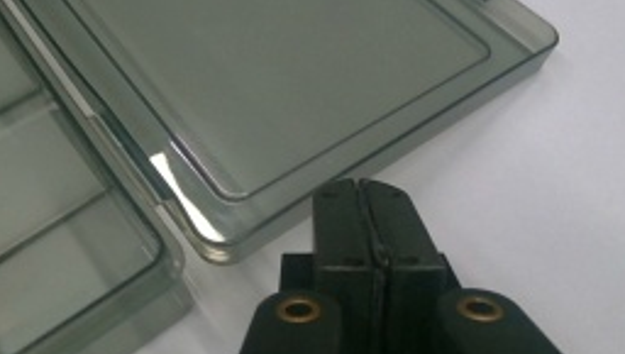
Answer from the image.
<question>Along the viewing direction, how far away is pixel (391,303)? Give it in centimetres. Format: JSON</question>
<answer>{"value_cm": 7.5}</answer>
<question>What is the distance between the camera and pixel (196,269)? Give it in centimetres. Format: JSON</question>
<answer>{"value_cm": 15.1}</answer>
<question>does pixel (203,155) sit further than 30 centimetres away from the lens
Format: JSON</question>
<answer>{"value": false}</answer>
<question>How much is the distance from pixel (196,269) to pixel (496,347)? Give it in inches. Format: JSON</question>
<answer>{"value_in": 4.1}</answer>
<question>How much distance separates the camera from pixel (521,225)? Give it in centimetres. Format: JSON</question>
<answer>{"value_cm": 15.7}</answer>
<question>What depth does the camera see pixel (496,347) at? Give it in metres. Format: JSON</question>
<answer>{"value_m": 0.061}</answer>
